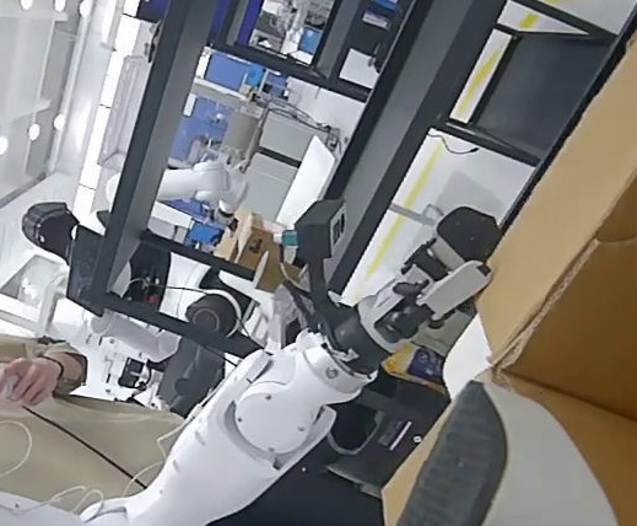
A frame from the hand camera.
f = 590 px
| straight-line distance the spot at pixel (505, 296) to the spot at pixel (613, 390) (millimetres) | 81 |
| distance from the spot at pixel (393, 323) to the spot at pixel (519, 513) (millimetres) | 438 |
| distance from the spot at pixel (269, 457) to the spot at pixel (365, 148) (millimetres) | 583 |
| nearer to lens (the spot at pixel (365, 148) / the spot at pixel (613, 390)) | spot at pixel (613, 390) |
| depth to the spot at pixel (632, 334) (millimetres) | 370 |
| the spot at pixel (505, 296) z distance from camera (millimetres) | 411 |
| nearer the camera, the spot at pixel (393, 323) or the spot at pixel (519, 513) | spot at pixel (519, 513) |
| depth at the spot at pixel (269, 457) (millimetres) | 588 |
